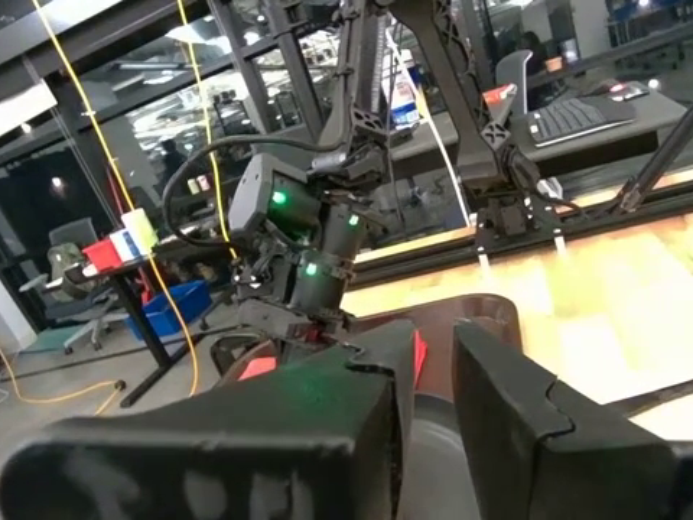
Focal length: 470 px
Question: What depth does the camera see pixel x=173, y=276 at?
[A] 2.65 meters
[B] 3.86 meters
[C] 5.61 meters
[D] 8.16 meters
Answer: [B] 3.86 meters

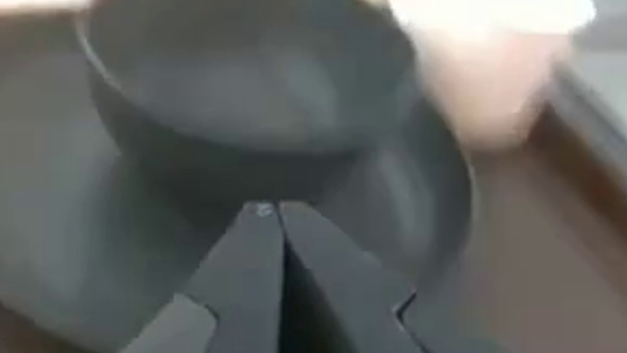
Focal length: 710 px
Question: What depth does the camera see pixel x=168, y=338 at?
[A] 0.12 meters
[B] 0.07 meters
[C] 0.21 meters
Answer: [B] 0.07 meters

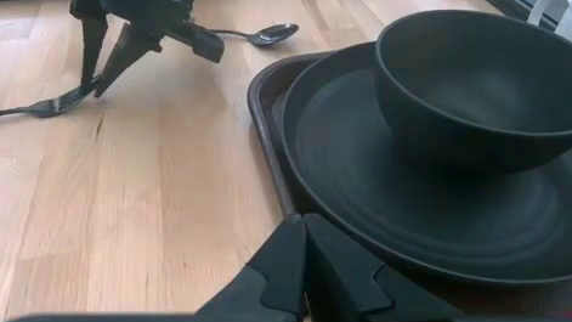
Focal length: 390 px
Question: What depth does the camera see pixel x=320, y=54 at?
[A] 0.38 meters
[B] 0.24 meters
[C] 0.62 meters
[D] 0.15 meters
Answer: [A] 0.38 meters

